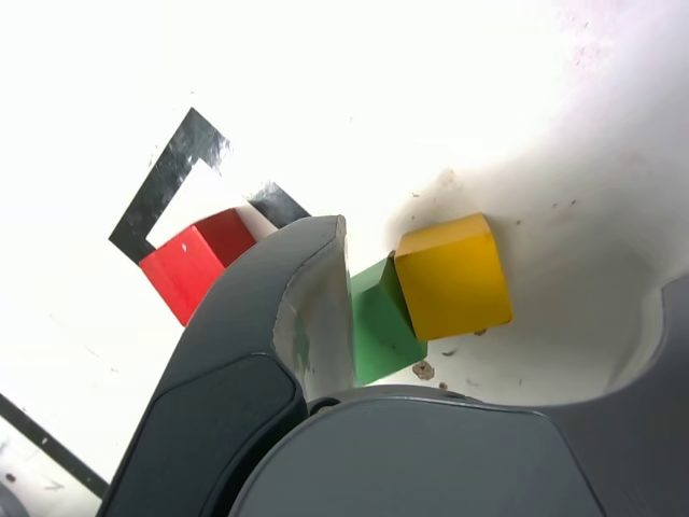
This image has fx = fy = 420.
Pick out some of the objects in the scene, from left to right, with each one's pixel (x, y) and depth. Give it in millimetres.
red cube: [182, 270], 197 mm
green block: [385, 343], 185 mm
yellow cube: [452, 280], 172 mm

